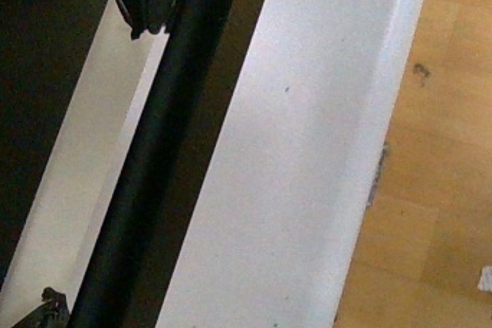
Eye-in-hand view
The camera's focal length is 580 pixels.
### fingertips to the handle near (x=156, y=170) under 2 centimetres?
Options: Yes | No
No

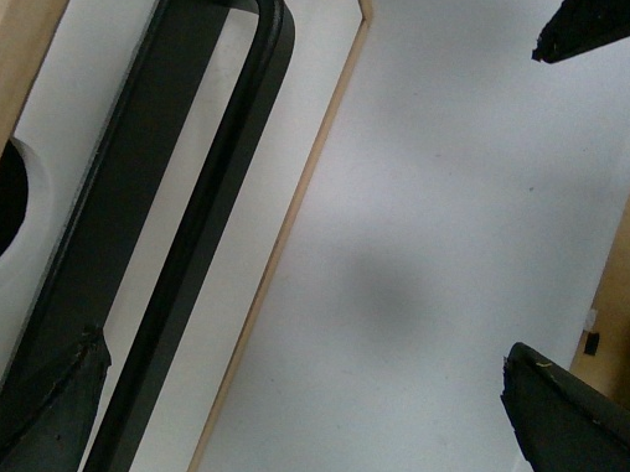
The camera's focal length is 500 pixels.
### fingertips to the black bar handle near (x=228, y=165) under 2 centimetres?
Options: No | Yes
No

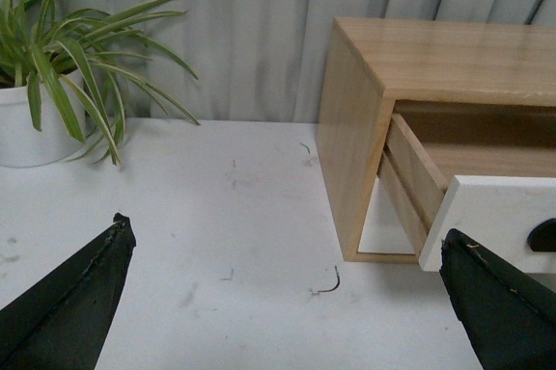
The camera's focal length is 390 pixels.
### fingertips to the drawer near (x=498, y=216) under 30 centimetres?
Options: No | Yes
Yes

